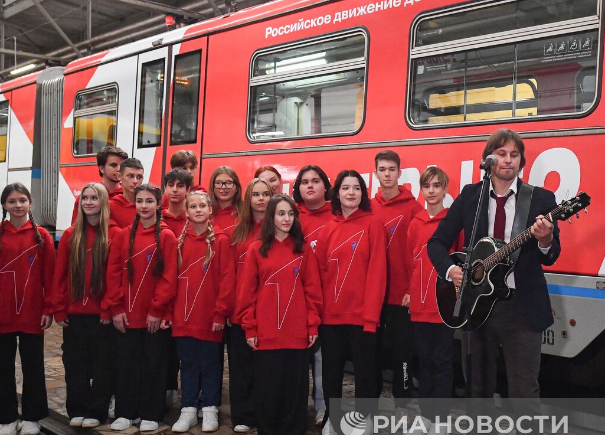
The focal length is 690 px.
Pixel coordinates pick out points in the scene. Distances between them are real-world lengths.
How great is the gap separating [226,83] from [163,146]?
1.21 meters

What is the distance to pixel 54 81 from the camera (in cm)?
1000

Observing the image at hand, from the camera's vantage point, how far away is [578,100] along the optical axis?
4254 millimetres

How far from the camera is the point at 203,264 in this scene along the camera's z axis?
15.6 ft

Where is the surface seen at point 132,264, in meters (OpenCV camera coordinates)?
(-1.15, 0.32, 4.76)

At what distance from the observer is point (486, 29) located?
4.69m

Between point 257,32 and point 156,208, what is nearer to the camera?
point 156,208

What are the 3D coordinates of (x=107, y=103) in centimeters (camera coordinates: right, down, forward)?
(-238, -139, 862)

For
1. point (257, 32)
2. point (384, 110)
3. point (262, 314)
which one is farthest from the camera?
point (257, 32)

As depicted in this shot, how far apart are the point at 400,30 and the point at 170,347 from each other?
2.93 metres

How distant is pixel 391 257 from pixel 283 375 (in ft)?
3.47

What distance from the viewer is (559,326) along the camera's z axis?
4.26 metres

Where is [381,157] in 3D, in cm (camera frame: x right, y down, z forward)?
(52, -39, 458)

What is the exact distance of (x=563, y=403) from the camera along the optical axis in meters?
5.00

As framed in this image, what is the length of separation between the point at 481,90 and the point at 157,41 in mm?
4337

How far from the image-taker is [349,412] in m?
4.59

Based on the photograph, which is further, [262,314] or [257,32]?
[257,32]

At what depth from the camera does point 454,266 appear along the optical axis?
348 cm

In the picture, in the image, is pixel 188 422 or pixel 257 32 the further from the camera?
pixel 257 32

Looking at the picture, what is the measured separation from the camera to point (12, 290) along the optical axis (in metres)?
4.63

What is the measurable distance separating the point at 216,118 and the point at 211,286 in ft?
8.44

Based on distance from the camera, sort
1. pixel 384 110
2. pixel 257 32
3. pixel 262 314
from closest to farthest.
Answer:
pixel 262 314 → pixel 384 110 → pixel 257 32

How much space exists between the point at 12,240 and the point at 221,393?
191 cm
